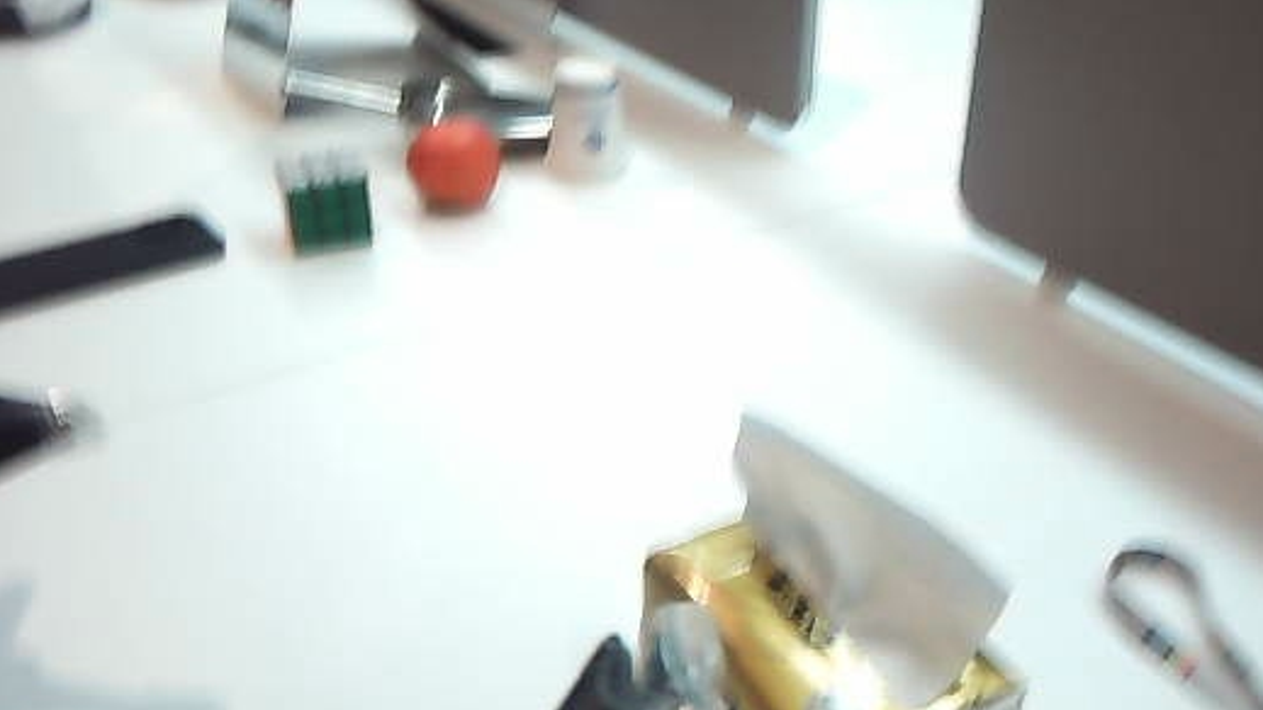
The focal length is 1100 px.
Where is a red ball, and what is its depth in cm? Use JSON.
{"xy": [453, 156], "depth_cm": 88.0}
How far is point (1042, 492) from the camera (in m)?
0.631
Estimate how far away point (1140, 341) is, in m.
0.787
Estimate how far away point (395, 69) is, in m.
1.180
